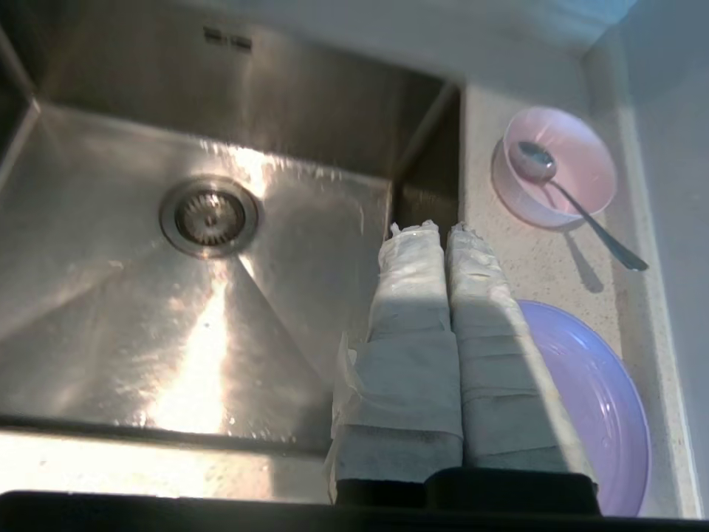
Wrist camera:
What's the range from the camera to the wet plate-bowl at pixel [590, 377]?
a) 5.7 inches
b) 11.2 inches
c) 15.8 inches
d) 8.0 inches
c)
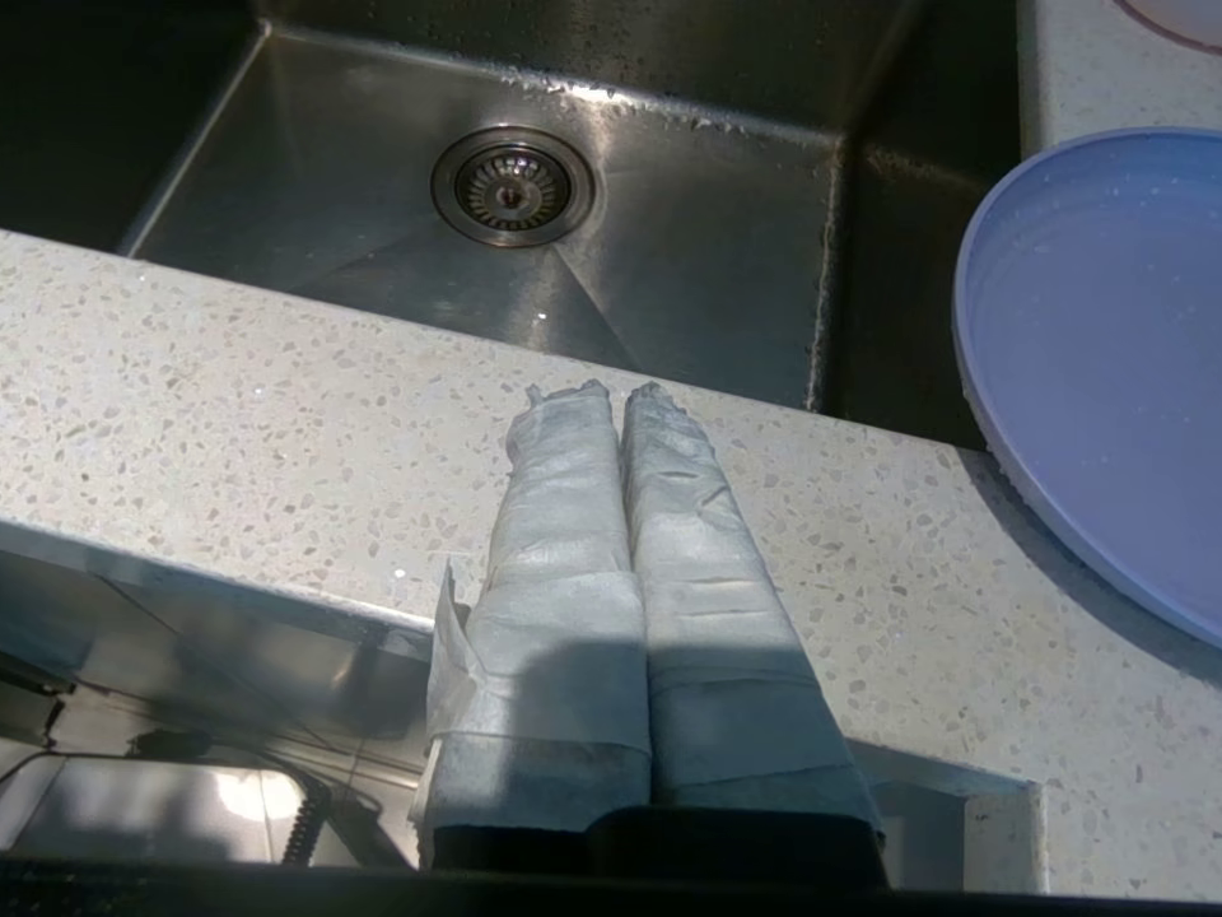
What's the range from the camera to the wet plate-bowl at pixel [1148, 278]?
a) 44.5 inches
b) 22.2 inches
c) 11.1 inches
c)
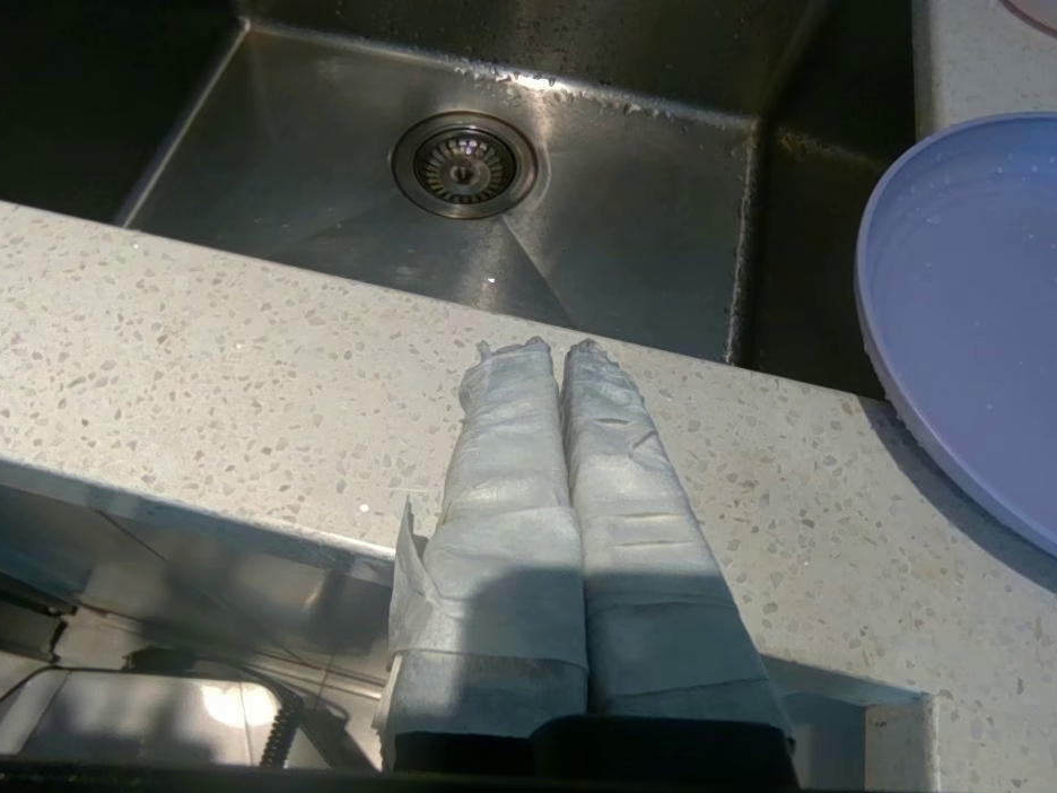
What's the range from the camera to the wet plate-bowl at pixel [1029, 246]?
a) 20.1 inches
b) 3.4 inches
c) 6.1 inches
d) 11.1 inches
d)
